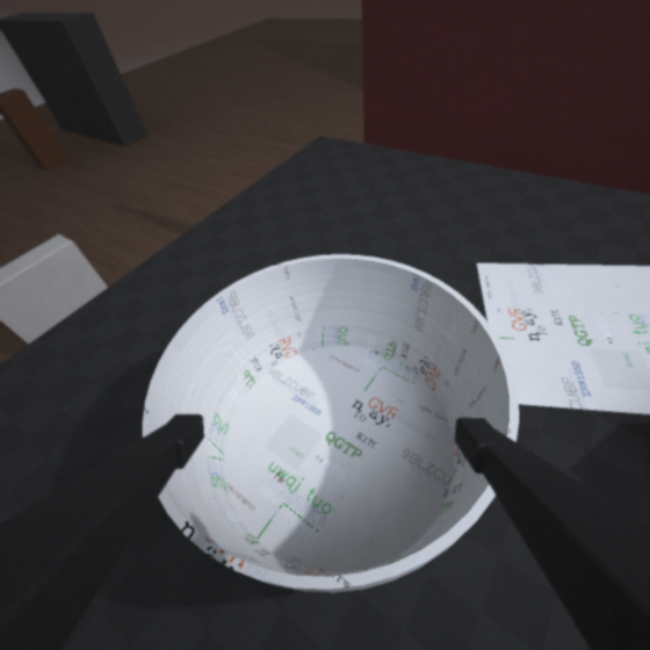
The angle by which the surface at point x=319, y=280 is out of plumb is 3 degrees.
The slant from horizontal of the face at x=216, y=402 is 80 degrees.
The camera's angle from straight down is 41 degrees.
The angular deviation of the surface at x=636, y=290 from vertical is 90 degrees.
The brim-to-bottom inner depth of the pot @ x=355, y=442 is 11.4 centimeters.
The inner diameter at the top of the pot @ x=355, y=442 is 24.3 centimeters.
